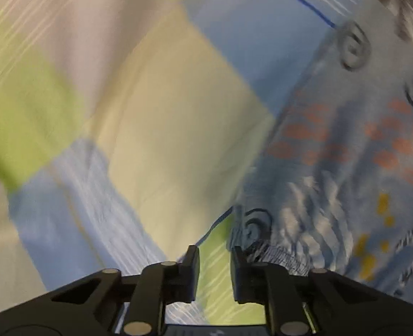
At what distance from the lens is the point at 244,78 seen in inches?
7.44

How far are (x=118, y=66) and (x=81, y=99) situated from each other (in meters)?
0.045

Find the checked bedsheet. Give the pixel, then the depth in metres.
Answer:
[157,109], 0.219 metres

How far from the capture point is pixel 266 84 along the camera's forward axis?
0.184 metres

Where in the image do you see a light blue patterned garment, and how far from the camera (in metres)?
[383, 160], 0.152 metres

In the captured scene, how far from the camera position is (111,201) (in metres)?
0.253

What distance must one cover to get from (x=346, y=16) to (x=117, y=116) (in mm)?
210

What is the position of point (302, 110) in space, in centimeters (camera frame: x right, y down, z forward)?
(6.6, -4.0, 17.2)

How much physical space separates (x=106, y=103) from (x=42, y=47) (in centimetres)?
8.1

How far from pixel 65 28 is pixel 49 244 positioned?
0.192m

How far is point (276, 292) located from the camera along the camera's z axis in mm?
77

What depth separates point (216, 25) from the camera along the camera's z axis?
0.617ft

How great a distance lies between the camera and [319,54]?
16.5 centimetres

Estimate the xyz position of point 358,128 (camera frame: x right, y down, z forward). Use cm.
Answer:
(10.1, -2.8, 15.7)

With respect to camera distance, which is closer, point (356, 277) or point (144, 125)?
point (356, 277)

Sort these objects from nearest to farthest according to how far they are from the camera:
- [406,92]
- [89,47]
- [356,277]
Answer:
[406,92], [356,277], [89,47]

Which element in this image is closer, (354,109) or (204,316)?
(354,109)

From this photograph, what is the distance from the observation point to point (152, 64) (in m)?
0.214

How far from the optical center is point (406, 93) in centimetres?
14.1
